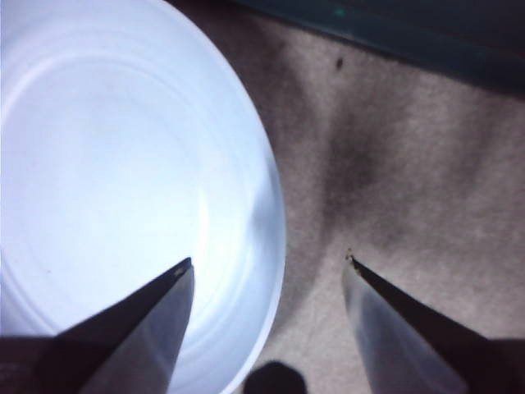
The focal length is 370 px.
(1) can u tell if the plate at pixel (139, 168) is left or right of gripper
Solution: left
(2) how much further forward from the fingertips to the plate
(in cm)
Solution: 4.5 centimetres
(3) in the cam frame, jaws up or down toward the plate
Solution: up
